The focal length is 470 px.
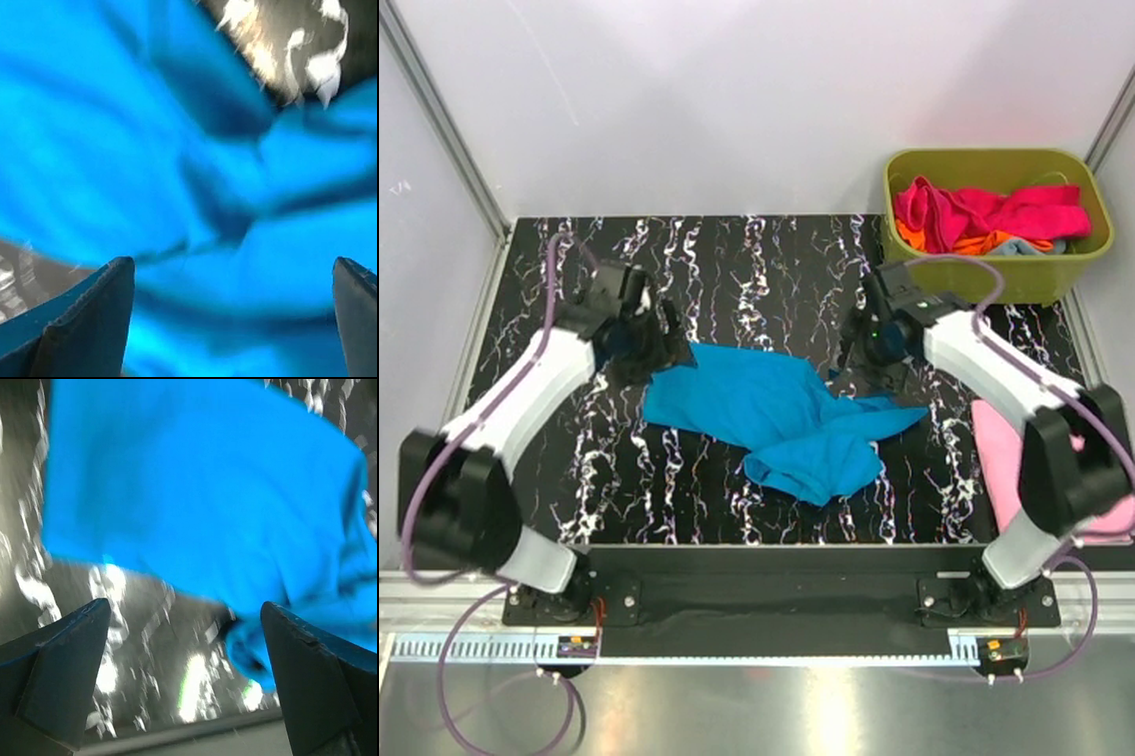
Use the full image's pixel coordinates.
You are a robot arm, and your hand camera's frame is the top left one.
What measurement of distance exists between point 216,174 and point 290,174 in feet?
0.135

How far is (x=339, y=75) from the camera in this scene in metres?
0.201

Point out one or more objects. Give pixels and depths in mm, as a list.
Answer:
- bunched cloth [91,120]: 269 mm

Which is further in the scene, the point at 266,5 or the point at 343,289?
the point at 266,5

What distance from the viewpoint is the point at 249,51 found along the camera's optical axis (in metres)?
0.214

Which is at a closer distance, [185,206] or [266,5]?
[266,5]

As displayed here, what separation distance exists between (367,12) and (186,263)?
15.4 centimetres

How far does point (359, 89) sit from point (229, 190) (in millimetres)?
81

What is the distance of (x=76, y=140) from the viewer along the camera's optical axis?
28.1cm

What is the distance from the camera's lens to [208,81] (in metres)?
0.219

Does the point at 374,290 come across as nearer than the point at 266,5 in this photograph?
Yes

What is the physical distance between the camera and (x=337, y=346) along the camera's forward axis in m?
0.206

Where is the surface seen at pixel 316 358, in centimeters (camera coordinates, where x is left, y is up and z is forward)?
(-5.9, -7.8, 20.6)

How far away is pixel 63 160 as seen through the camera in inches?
11.57

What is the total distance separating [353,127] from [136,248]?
0.157 m

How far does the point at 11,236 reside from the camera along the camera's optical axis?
1.060 feet

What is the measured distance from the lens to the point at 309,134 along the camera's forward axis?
196mm

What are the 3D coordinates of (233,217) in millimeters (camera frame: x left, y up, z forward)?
(-23, -15, 239)
